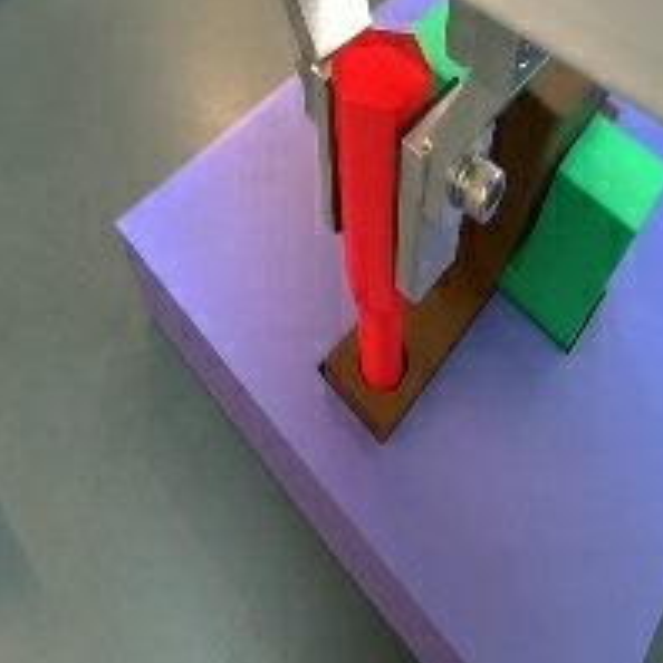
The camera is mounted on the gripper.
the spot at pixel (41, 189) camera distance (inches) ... 11.9
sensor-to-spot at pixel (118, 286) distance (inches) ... 11.0
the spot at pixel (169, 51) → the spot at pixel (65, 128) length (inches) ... 3.0
